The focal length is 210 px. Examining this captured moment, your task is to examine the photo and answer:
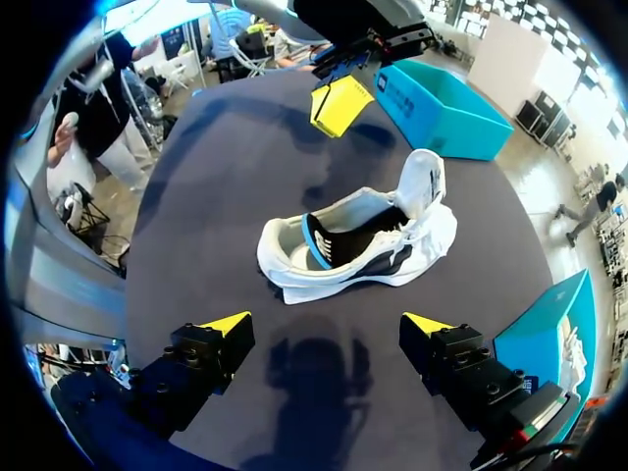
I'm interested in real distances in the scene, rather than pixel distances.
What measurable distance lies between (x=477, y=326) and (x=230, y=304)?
389mm

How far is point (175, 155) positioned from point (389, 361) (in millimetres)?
618

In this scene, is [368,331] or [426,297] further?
[426,297]

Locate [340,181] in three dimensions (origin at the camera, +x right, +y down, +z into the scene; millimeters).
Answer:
(23, -107, 357)

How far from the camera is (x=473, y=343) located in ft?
0.203

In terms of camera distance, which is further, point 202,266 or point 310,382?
point 202,266

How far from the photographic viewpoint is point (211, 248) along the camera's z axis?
0.951 feet

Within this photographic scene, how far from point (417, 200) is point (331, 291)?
0.153 meters

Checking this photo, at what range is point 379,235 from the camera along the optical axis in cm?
19.1

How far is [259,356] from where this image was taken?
231mm

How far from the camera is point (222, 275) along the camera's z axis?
27.4 centimetres

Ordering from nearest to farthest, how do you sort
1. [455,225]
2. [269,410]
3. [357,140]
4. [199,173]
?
1. [269,410]
2. [455,225]
3. [199,173]
4. [357,140]

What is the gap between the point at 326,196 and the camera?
0.340 m

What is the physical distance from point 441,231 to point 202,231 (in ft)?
1.211

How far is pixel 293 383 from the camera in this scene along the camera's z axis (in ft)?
0.718

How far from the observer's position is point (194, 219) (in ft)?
1.017

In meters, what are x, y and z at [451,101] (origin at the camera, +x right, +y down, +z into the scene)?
(0.439, -0.494, 0.507)

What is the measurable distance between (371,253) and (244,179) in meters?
0.281

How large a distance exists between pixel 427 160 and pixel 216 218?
320 millimetres

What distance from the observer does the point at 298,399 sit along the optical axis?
0.209m

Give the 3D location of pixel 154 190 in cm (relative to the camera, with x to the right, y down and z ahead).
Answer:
(-39.1, -11.4, 33.3)

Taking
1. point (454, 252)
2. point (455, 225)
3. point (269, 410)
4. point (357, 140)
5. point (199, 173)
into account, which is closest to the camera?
point (269, 410)

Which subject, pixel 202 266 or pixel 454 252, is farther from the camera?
pixel 454 252
